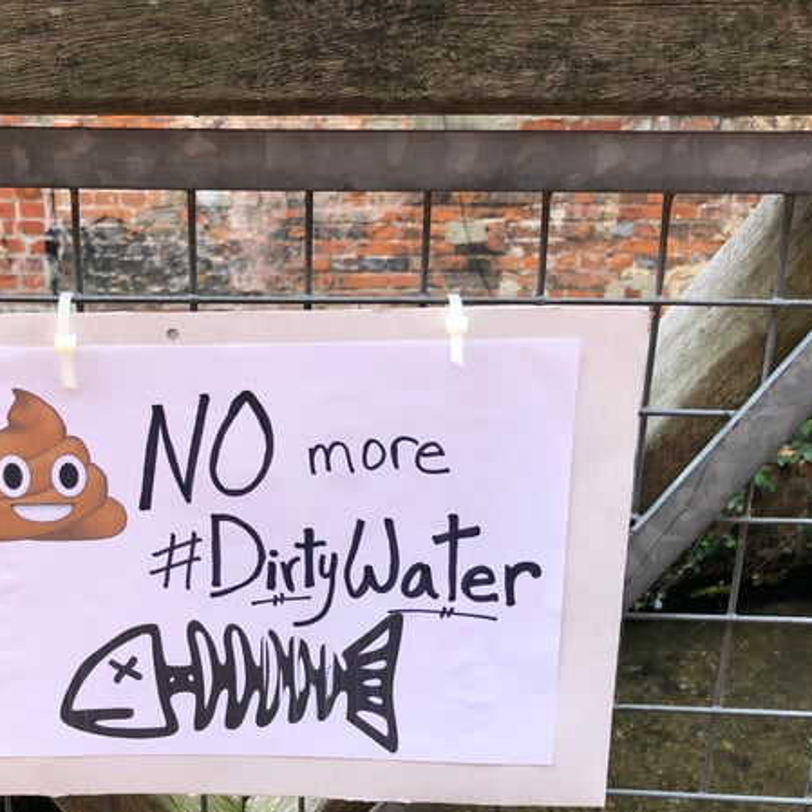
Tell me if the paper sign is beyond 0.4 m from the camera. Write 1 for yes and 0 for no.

1

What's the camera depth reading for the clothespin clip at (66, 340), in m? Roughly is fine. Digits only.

0.85

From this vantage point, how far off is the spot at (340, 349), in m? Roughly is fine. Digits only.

0.85

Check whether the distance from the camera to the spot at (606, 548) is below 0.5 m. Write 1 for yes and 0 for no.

0

